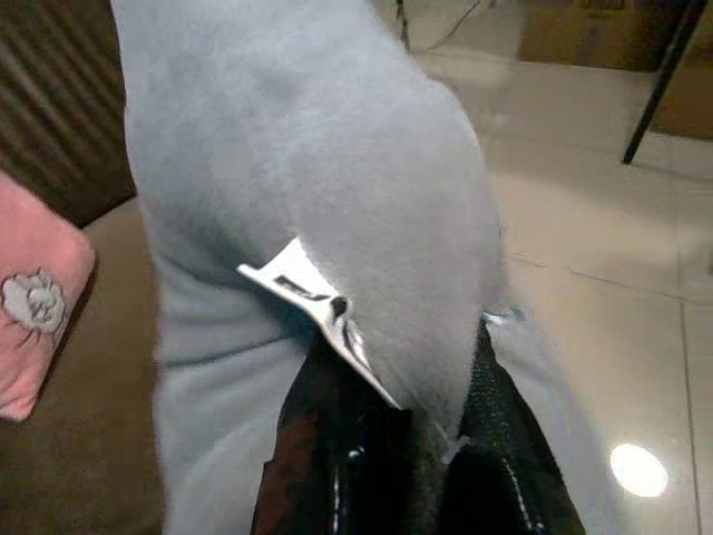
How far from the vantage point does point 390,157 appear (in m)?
0.081

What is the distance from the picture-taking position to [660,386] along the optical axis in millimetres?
886

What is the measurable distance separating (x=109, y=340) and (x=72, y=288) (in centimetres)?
8.9

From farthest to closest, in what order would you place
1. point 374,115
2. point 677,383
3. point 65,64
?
point 677,383 → point 65,64 → point 374,115

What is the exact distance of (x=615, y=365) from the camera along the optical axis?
920 mm

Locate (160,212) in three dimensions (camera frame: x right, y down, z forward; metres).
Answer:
(-0.048, -0.013, 0.112)

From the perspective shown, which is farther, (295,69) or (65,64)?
(65,64)

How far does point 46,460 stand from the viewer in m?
0.465

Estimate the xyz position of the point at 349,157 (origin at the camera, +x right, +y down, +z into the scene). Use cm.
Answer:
(-0.1, -1.9, 8.2)

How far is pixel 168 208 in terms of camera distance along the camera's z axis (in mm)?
109

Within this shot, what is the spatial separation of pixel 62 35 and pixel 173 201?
73.6 cm

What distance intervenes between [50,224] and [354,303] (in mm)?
650

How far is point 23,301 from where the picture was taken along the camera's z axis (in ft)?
1.640

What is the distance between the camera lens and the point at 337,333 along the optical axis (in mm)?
66

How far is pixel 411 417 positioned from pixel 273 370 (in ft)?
0.164

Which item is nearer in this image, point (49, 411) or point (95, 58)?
point (49, 411)

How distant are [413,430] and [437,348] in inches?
0.45

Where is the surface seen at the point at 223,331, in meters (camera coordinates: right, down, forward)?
(-0.032, 0.016, 0.112)

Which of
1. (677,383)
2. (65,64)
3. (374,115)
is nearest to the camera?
(374,115)

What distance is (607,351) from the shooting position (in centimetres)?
93.9

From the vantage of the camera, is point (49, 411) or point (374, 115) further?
point (49, 411)

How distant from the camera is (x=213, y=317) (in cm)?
11.3
